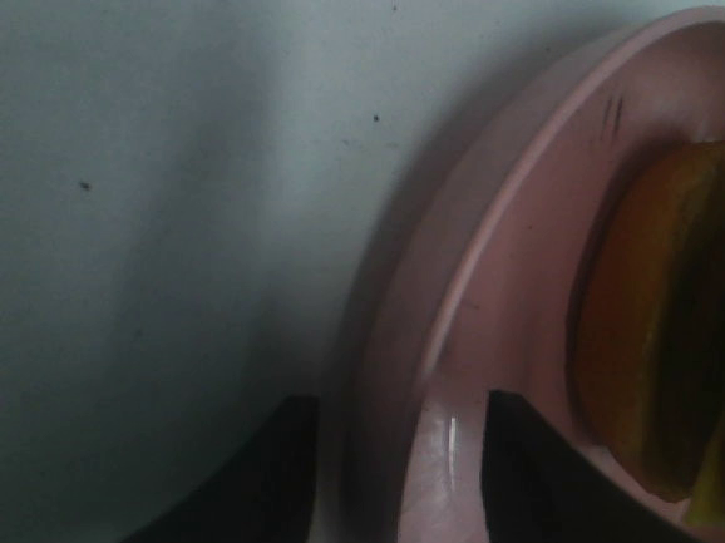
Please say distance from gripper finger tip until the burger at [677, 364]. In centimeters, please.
7.4 centimeters

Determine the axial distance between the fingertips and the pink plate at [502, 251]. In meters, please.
0.038 meters

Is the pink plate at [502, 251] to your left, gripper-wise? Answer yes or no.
no

